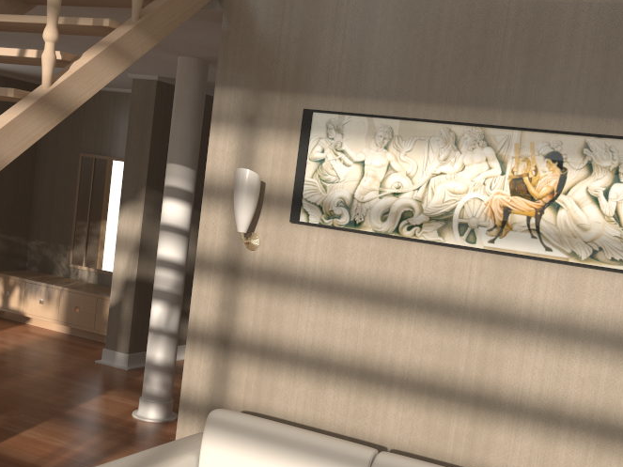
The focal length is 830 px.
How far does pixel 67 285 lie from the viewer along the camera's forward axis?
26.8 ft

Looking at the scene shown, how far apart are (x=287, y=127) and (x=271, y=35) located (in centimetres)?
41

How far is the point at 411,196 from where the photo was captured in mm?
3371

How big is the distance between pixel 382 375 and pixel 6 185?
631cm

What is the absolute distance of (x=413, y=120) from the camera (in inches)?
133

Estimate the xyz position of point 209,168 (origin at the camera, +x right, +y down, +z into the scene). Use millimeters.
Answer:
(-464, -293, 3857)

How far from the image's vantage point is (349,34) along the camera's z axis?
353 centimetres

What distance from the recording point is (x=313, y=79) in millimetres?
3609

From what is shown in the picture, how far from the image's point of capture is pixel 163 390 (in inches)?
221

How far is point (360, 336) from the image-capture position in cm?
348

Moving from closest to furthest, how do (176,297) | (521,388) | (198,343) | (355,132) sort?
(521,388)
(355,132)
(198,343)
(176,297)

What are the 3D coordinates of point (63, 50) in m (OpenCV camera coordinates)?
(-1.73, -1.28, 6.05)

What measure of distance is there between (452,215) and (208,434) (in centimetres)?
130

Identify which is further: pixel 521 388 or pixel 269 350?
pixel 269 350

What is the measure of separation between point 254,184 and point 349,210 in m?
0.43

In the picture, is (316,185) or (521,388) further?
(316,185)

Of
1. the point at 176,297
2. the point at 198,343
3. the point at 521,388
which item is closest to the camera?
the point at 521,388

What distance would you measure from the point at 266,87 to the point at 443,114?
0.84 m

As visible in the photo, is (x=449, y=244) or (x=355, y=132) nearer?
(x=449, y=244)

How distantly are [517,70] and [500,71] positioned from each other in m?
0.07

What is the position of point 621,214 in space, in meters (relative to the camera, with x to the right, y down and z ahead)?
(1.13, -0.07, 2.98)

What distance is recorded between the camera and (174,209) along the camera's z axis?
554 cm

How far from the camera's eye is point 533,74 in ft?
10.4
